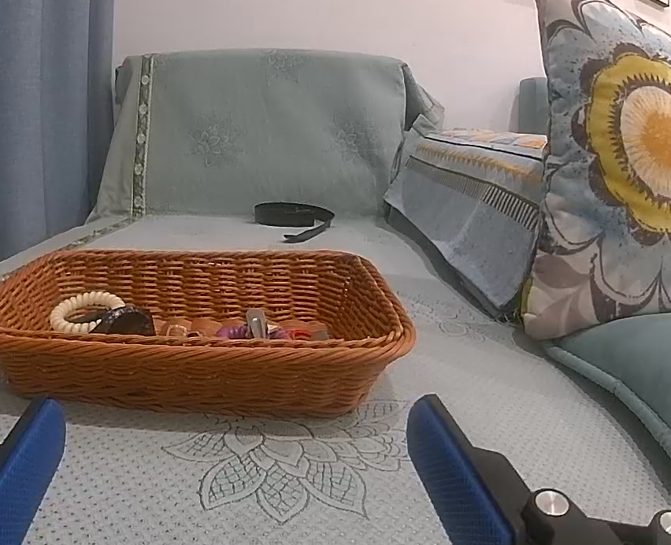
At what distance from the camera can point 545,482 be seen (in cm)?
25.4

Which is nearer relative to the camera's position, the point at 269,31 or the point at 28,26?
the point at 28,26

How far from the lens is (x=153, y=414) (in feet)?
0.913

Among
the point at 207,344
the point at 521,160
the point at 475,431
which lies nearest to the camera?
the point at 207,344

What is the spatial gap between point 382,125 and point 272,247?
593mm

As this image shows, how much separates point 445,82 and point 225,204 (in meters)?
0.765

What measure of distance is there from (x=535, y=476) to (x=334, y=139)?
1.057 m

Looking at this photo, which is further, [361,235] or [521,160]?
[361,235]

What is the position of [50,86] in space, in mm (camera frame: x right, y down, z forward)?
(-650, -448, 934)

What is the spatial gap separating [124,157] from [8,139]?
0.398 metres

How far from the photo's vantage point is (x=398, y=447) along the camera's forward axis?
276 millimetres

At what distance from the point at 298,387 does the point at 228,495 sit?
0.256ft

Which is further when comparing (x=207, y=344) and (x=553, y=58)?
(x=553, y=58)

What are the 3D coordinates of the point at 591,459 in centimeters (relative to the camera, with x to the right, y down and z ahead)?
(18.1, 12.3, 28.1)

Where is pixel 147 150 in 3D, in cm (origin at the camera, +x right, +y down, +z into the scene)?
(-47.7, -31.9, 116.1)

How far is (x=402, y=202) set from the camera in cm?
111.3

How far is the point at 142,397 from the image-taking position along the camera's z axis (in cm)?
27.4

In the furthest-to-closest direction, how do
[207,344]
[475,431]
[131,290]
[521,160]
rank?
[521,160] > [131,290] > [475,431] > [207,344]

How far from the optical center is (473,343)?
0.456 m

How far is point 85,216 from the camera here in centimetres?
118.0

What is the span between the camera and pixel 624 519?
222 mm

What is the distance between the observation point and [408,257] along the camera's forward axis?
819 mm

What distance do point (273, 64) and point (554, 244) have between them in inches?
38.93
